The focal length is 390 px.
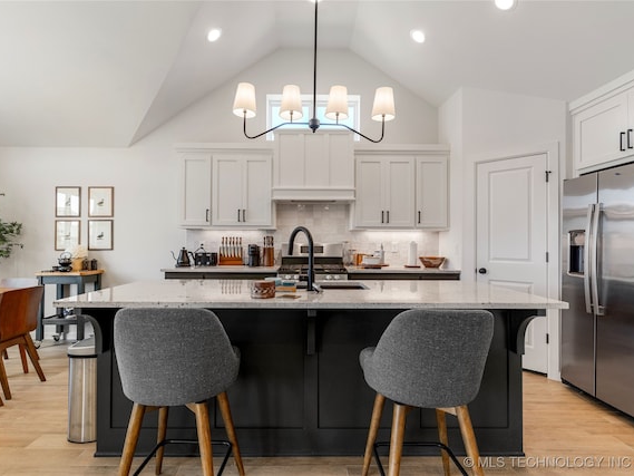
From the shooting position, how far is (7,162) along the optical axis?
15.7ft

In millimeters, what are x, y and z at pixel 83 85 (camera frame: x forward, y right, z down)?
(4085, -2501, -1631)

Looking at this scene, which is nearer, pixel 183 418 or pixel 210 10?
pixel 183 418

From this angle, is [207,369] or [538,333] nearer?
[207,369]

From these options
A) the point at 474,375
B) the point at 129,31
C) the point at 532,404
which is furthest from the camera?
the point at 129,31

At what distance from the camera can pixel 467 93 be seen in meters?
4.16

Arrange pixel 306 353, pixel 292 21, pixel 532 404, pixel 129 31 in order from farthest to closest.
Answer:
1. pixel 292 21
2. pixel 129 31
3. pixel 532 404
4. pixel 306 353

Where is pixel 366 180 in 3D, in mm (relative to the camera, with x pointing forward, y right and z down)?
(4584, 579, -686)

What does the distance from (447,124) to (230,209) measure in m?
2.79

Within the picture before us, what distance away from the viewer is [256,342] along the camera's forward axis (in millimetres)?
2172

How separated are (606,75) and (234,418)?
3742mm

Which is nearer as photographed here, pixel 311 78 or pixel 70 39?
pixel 70 39

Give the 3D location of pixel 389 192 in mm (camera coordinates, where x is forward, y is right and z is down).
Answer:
(4593, 857, -542)

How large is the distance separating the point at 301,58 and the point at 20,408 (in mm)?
4640

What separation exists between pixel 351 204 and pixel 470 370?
10.7 ft

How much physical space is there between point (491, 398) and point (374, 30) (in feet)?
12.7

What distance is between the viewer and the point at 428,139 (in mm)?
4997

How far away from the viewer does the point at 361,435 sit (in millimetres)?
2178

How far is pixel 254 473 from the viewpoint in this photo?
2.03 meters

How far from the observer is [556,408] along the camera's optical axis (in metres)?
2.93

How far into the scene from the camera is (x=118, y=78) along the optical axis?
4.03 meters

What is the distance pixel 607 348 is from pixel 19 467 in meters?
3.87

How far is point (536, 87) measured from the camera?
12.1 ft
